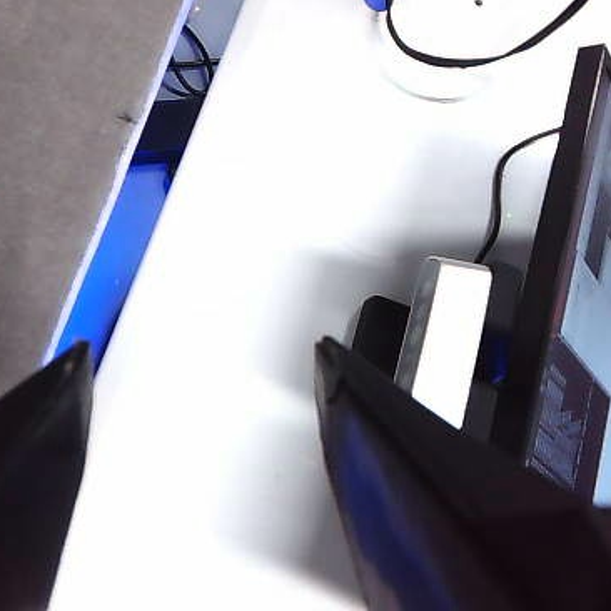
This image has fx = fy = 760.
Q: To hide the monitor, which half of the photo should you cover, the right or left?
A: Right
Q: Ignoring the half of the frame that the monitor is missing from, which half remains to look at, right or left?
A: Right
